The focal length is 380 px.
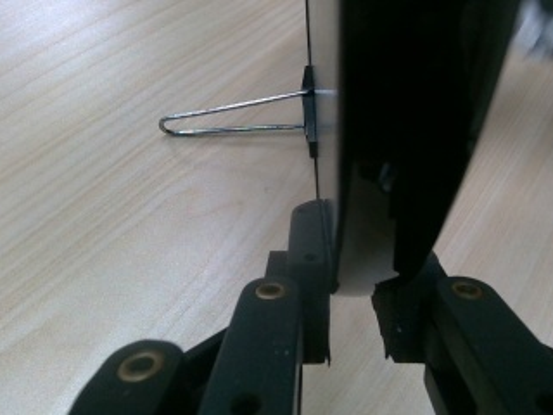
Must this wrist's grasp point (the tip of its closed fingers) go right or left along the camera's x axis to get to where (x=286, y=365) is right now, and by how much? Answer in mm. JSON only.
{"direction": "left", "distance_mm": 19}

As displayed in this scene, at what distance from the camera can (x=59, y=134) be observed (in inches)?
7.13

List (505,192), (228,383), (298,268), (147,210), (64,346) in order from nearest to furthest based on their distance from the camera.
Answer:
1. (228,383)
2. (298,268)
3. (64,346)
4. (147,210)
5. (505,192)

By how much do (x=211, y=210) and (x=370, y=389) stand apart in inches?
3.98

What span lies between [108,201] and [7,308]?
0.05 metres

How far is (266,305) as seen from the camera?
2.73 inches

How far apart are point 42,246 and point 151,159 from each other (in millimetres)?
57

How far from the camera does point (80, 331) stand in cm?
14.7

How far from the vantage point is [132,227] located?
6.53 inches

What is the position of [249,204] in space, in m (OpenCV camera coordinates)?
(-0.012, -0.001, 0.175)

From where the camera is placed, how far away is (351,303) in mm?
159

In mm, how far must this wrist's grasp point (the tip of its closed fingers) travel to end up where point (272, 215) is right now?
66

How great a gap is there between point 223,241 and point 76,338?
6.5 centimetres

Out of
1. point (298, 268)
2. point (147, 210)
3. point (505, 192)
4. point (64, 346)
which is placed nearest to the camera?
point (298, 268)

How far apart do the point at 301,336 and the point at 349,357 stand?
0.09 meters

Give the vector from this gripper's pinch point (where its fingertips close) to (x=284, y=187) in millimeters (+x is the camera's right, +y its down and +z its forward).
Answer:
(-16, -16, 69)

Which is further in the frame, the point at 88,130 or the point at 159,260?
the point at 88,130

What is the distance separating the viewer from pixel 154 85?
0.20m

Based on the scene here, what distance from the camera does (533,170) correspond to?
19.8cm

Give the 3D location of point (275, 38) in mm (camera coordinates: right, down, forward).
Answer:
(0, -99, 219)

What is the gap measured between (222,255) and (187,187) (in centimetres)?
3.6

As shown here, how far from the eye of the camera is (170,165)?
0.18 m

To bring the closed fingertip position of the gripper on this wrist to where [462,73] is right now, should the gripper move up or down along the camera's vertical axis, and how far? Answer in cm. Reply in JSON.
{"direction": "up", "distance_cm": 2.1}

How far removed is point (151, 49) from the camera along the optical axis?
20.7 cm

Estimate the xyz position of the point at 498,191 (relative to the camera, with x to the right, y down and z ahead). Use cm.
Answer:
(11.9, -0.9, 19.0)

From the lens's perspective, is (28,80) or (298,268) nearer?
(298,268)

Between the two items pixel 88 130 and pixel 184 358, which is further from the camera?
pixel 88 130
